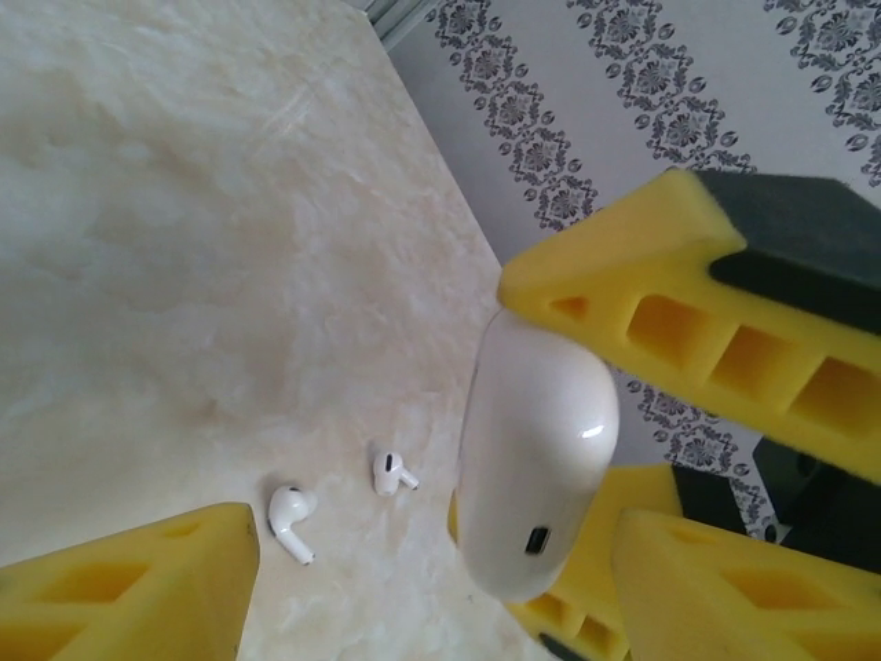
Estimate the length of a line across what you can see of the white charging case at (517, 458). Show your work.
Real size: about 2.4 cm
Endpoints: (461, 445), (602, 478)
Apparent size = sqrt((602 - 461)^2 + (478 - 445)^2) = 145 px
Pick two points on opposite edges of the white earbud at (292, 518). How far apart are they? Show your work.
Real size: about 2.8 cm
Endpoints: (291, 553), (293, 486)
Apparent size = sqrt((293 - 291)^2 + (553 - 486)^2) = 67 px
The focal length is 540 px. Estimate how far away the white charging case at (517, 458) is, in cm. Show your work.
Distance from the camera = focal length * real size / apparent size = 540 * 2.4 / 145 = 8.9 cm
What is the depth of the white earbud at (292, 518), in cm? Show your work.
Distance from the camera = focal length * real size / apparent size = 540 * 2.8 / 67 = 22.6 cm
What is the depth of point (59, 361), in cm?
18.8
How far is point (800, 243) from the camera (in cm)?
7.2
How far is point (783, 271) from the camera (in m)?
0.068
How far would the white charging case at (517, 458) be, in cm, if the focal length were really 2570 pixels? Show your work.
Distance from the camera = focal length * real size / apparent size = 2570 * 2.4 / 145 = 42.5 cm
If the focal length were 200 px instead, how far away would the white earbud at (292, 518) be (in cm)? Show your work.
Distance from the camera = focal length * real size / apparent size = 200 * 2.8 / 67 = 8.4 cm
